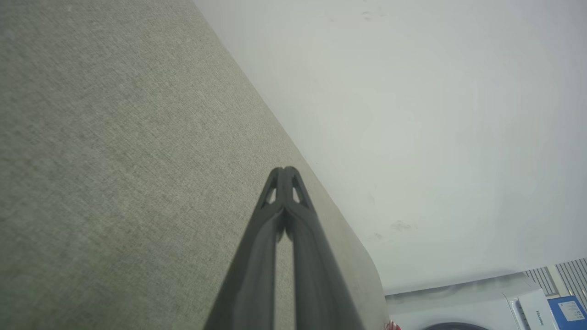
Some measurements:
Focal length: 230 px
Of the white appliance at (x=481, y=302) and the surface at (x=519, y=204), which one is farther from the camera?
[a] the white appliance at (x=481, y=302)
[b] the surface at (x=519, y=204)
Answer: a
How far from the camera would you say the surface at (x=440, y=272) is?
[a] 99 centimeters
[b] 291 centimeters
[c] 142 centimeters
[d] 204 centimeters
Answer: a
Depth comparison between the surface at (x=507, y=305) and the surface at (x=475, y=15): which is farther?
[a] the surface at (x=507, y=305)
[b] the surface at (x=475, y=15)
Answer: a
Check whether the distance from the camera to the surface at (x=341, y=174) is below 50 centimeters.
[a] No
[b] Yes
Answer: a
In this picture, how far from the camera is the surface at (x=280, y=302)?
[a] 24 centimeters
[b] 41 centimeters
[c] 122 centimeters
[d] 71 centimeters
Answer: a
